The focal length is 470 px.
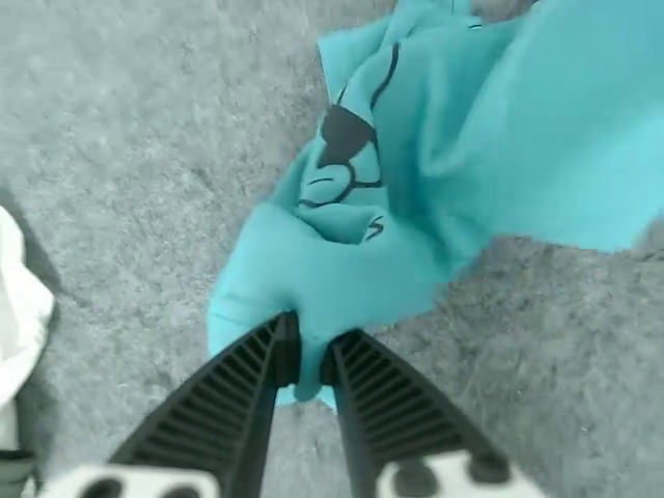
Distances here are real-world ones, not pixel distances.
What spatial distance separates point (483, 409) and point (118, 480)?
0.219 meters

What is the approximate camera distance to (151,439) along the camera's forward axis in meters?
0.084

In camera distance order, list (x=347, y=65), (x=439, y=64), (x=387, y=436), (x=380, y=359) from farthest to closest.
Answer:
(x=347, y=65)
(x=439, y=64)
(x=380, y=359)
(x=387, y=436)

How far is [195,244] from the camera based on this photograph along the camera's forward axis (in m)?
0.266

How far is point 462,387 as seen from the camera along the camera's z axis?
252 millimetres

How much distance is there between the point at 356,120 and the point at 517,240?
0.118 meters

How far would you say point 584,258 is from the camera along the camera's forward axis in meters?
0.246

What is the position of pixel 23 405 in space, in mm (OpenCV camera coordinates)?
(-181, 91, 276)

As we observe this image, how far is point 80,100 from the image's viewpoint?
272mm

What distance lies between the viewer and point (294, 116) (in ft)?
0.853

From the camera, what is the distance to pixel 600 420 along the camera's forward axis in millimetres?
246

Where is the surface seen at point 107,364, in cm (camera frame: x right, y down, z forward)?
(-12.9, 6.6, 27.1)

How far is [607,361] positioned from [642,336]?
2.2 cm

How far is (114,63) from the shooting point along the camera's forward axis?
0.270 meters

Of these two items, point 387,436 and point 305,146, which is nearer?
point 387,436

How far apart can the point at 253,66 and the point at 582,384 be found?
9.69 inches

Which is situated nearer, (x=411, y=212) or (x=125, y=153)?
(x=411, y=212)

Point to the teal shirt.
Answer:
[435,176]
